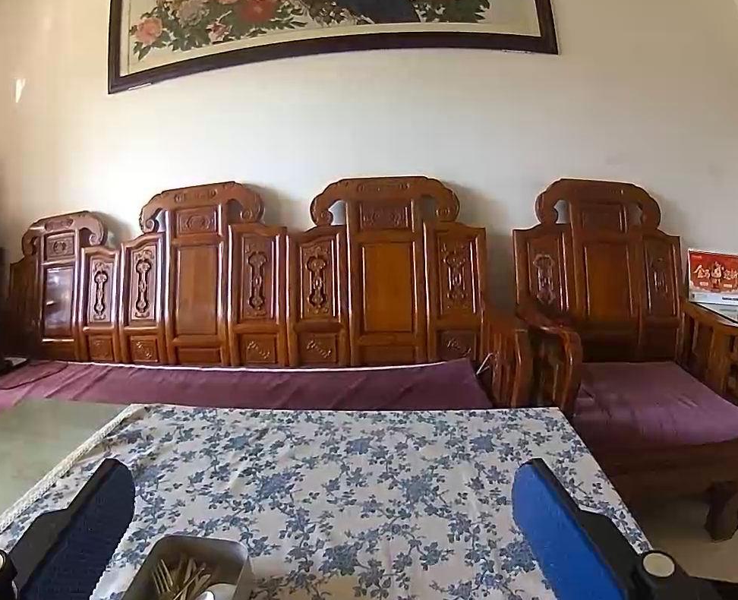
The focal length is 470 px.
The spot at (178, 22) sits 157 cm from the camera.
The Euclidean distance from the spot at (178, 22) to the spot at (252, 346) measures 138 cm.
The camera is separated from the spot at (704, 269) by 150 cm.
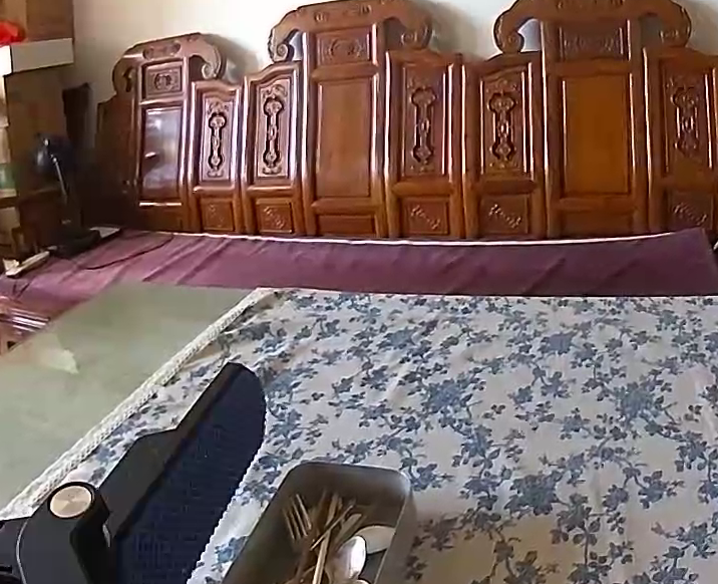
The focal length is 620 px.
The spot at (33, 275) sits 173 cm from the camera.
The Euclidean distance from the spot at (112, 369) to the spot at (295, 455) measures 40 cm.
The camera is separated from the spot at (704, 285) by 112 cm.
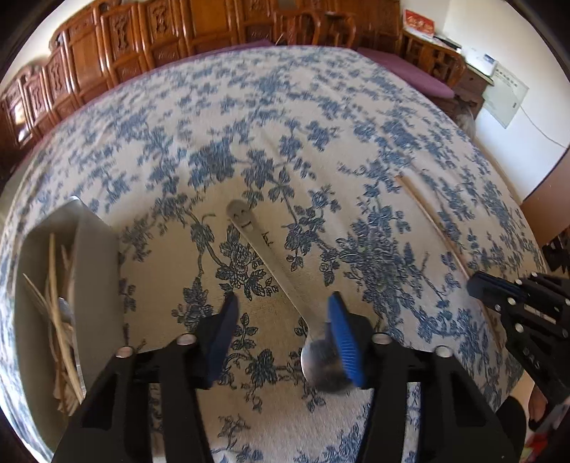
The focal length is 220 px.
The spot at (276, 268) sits 15 cm from the camera.
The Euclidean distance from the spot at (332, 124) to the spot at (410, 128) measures 12 cm.
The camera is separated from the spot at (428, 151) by 22 cm.
